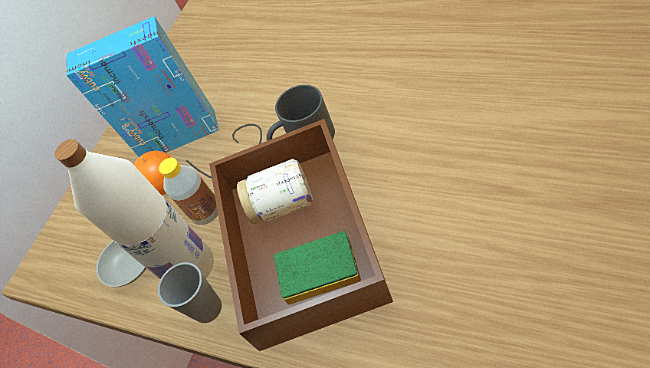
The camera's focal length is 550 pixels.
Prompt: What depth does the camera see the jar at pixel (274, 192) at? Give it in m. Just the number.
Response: 0.829

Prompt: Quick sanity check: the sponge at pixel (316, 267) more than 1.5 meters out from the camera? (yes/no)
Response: No

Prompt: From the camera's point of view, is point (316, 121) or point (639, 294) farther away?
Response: point (316, 121)

